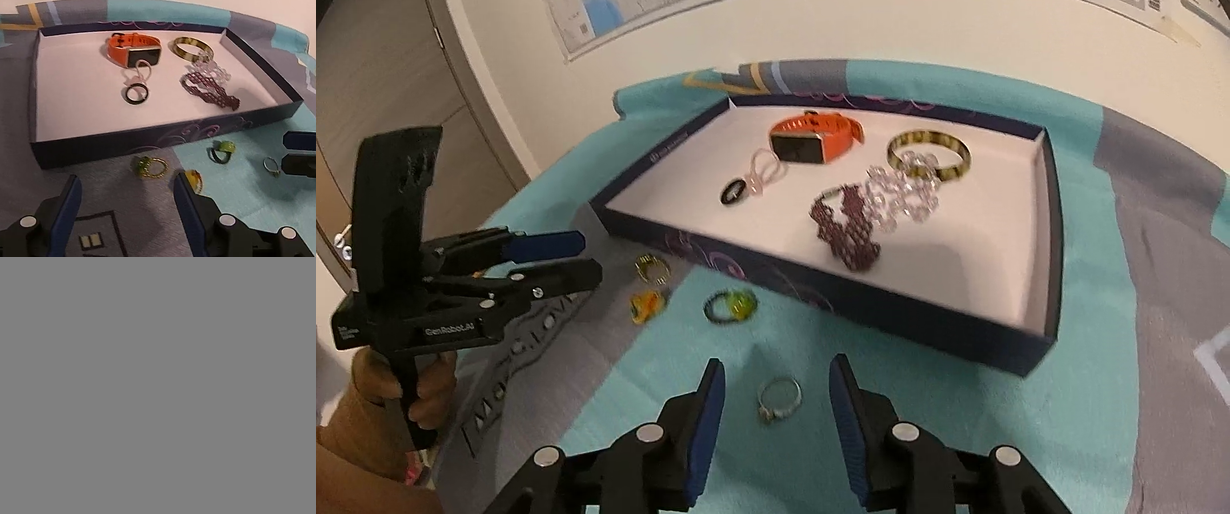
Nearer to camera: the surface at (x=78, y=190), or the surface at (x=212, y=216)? The surface at (x=212, y=216).
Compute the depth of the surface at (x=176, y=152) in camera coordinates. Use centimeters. Roughly 18.1 cm.
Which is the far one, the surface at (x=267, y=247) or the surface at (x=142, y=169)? The surface at (x=142, y=169).
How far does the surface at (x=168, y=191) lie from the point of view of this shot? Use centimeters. Roughly 15.5 cm.
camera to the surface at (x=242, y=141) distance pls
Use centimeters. Roughly 20.6 cm.
